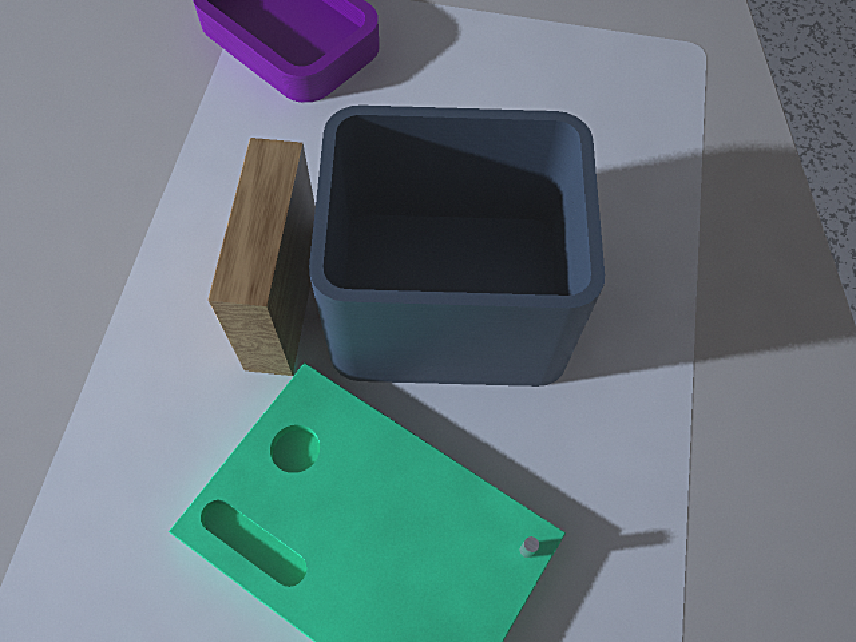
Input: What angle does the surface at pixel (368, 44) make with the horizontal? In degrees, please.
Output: 89°
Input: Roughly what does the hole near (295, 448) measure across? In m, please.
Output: 0.021 metres
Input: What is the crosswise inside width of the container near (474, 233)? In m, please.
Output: 0.082 metres
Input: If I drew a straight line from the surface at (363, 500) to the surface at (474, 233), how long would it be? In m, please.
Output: 0.143 metres
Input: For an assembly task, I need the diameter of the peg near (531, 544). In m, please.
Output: 0.006 metres
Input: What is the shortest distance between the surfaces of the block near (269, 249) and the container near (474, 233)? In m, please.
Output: 0.010 metres
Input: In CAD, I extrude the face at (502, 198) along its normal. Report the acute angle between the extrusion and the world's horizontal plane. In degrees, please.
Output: 0°
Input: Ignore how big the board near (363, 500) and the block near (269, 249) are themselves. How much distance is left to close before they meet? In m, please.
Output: 0.004 metres
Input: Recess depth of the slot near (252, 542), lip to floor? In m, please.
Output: 0.006 metres
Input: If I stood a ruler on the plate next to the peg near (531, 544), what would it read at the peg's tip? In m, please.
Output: 0.013 metres
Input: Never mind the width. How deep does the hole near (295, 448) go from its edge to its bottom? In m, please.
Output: 0.007 metres
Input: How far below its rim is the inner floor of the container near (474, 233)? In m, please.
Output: 0.074 metres
